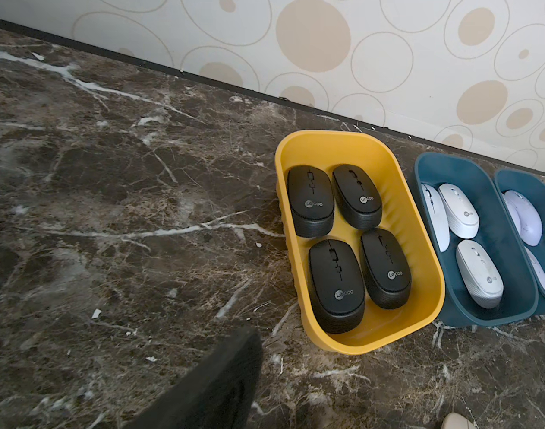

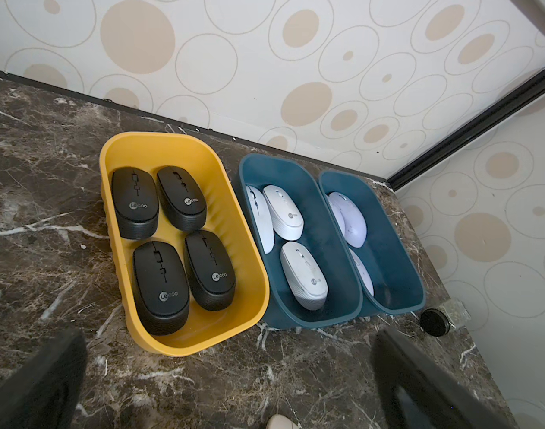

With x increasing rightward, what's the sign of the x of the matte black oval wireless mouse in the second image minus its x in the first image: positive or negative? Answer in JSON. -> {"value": "negative"}
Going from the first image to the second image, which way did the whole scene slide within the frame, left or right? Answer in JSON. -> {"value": "left"}
